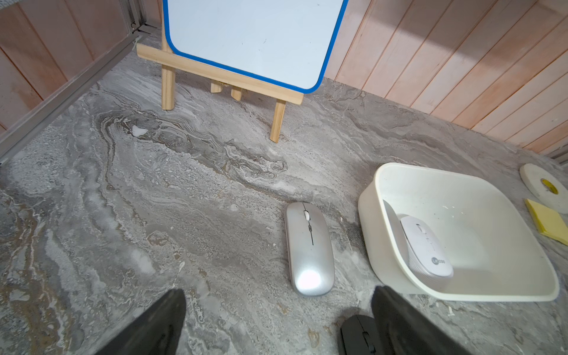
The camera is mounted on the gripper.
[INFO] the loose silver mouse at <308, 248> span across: 5.4 centimeters
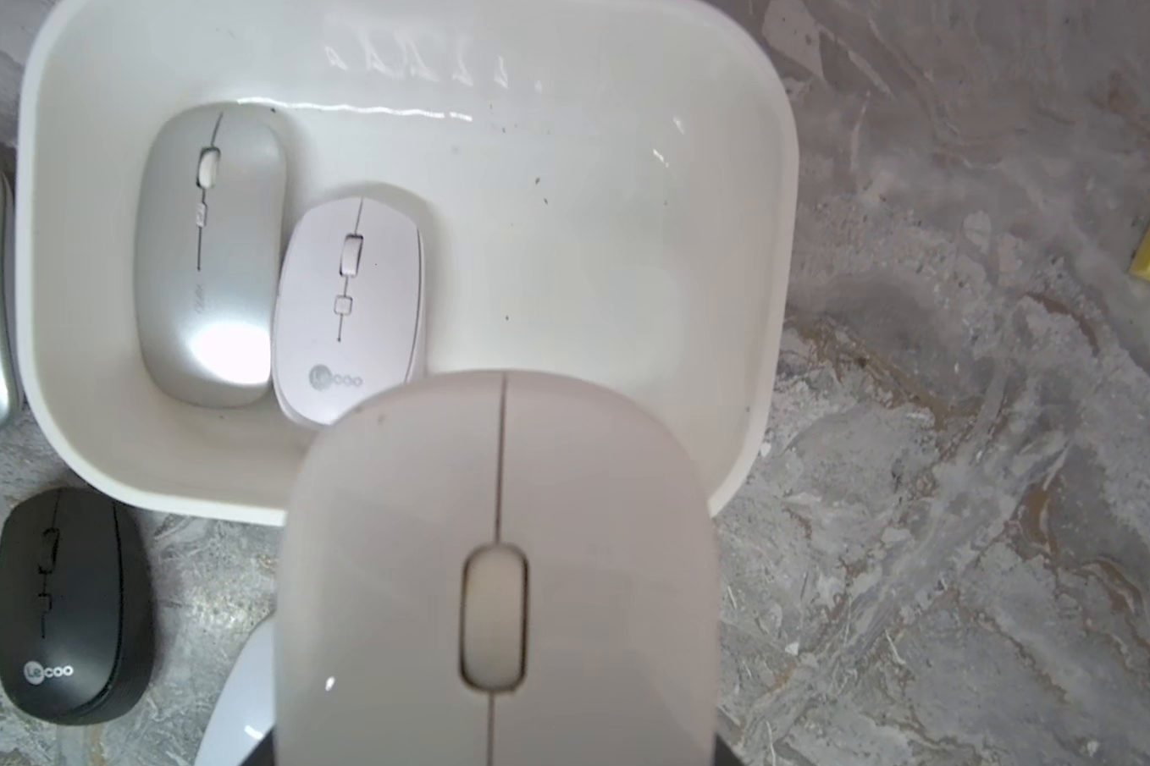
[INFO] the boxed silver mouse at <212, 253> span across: 5.6 centimeters
